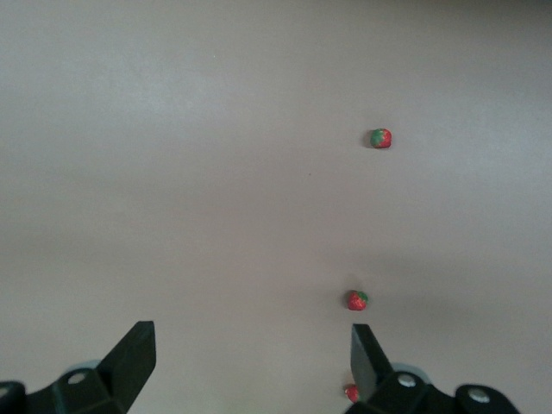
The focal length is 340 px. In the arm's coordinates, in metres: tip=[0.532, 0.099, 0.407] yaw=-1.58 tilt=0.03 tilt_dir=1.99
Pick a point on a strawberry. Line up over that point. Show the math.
Strawberry: at (357, 301)
Going straight down, the gripper lands at: (276, 212)
Gap right in the picture ≈ 0.138 m
Gap up in the picture ≈ -0.154 m
Picture right, in the arm's axes = (cos(yaw), sin(yaw)) = (cos(-1.58), sin(-1.58)) = (-0.009, -1.000)
Picture up, in the arm's axes = (-sin(yaw), cos(yaw)) = (1.000, -0.009)
Move = gap right × picture right + gap up × picture up = 0.138 × (-0.009, -1.000) + (-0.154) × (1.000, -0.009) = (-0.155, -0.137) m
Target = tip + move = (0.532, 0.099) + (-0.155, -0.137) = (0.377, -0.038) m
Length of the move = √((-0.155)² + (-0.137)²) = 0.207 m
Lined up already (within 0.02 m)? 0.207 ≥ 0.02, so no
